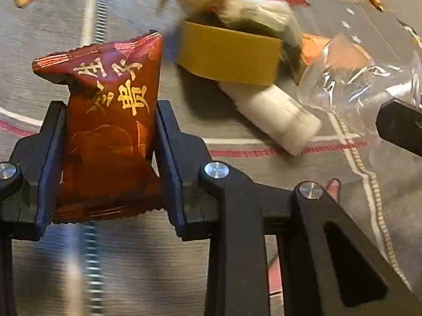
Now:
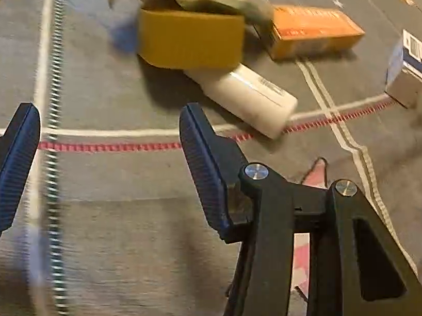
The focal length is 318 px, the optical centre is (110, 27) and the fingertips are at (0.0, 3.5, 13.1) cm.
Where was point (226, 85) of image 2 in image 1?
[257, 102]
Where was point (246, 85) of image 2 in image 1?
[275, 104]
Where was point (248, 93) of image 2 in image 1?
[277, 112]
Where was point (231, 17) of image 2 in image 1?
[270, 39]
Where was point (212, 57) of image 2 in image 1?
[249, 75]
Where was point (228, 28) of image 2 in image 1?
[267, 48]
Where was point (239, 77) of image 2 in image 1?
[269, 97]
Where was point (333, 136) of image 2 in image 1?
[346, 160]
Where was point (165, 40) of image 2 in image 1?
[208, 54]
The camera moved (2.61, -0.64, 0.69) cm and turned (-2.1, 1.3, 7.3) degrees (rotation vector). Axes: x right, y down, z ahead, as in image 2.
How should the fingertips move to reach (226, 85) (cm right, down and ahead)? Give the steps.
Match in image 1: (257, 102)
Lens distortion: too large to triangulate
Depth ≈ 18.3 cm
Right of the camera ≈ 7.1 cm
Down from the camera ≈ 3.5 cm
Offset = (right, down, depth) - fingertips = (7.1, 3.5, 18.3) - (0.0, 3.5, 13.1) = (7.1, 0.0, 5.2) cm
Between the fingers? no
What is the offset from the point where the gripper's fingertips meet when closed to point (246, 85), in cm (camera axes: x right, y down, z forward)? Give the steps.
Match in image 1: (275, 104)
Lens distortion: too large to triangulate
Depth ≈ 17.7 cm
Right of the camera ≈ 8.2 cm
Down from the camera ≈ 3.5 cm
Offset = (right, down, depth) - fingertips = (8.2, 3.5, 17.7) - (0.0, 3.5, 13.1) = (8.2, 0.0, 4.6) cm
Between the fingers? no
